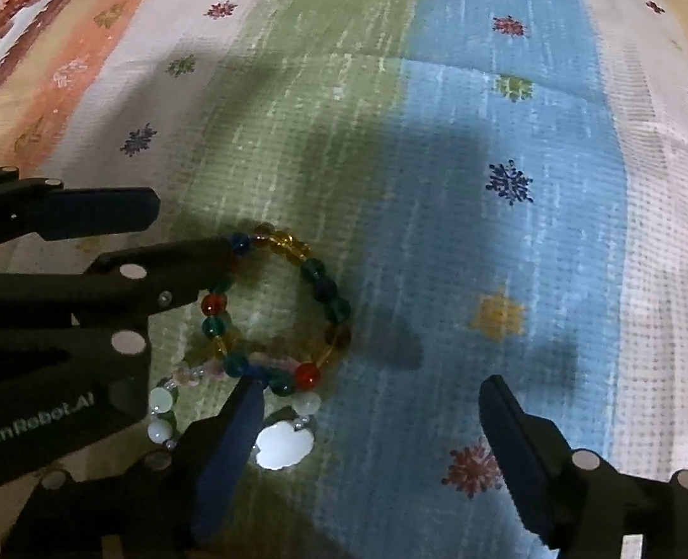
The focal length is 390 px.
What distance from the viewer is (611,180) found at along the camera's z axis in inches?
5.85

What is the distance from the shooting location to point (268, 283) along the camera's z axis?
0.154 meters

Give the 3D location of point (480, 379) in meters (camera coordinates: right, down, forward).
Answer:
(0.050, 0.037, 0.134)

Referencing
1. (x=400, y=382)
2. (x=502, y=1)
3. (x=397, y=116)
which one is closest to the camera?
(x=400, y=382)

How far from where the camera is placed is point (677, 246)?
0.447 ft

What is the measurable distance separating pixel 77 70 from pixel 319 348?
287 millimetres

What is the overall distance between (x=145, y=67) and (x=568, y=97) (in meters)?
0.255

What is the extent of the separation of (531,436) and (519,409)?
0.43 inches

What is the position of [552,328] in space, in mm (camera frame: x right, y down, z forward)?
(81, 19, 135)

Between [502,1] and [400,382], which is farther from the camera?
[502,1]

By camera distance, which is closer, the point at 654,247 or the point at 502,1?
the point at 654,247

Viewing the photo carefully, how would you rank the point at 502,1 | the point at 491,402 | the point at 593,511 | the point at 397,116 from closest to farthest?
the point at 593,511
the point at 491,402
the point at 397,116
the point at 502,1

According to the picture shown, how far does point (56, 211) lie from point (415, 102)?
0.160 m

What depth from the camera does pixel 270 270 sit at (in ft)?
0.511

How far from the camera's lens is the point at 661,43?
172 mm

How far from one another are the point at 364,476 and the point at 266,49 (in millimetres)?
220

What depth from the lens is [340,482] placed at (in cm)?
12.9

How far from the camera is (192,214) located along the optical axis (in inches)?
6.55

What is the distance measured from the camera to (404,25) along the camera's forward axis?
188 millimetres

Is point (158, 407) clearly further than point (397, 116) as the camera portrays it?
No

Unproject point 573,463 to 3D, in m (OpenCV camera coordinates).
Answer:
(0.049, 0.040, 0.067)

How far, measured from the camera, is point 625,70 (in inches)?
6.54

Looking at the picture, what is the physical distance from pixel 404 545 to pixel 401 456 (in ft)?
0.120
